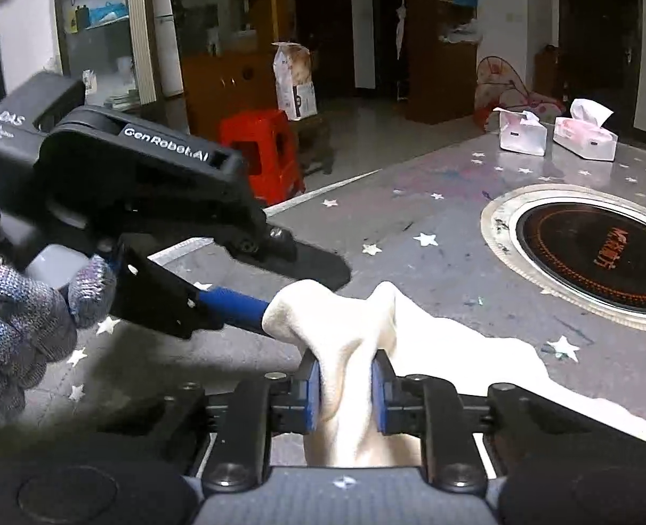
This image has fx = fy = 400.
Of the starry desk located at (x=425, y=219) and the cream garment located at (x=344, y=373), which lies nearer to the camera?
The cream garment
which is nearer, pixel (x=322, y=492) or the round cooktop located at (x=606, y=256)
Pixel (x=322, y=492)
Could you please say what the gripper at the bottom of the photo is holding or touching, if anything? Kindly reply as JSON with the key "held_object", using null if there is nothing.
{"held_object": "cream cloth"}
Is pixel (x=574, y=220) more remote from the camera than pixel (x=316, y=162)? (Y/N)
N
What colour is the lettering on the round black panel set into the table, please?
Orange-red
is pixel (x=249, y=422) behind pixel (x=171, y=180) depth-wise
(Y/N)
N
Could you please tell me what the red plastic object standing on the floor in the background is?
A plastic stool
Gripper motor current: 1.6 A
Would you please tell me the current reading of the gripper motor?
The gripper motor current is 1.6 A.
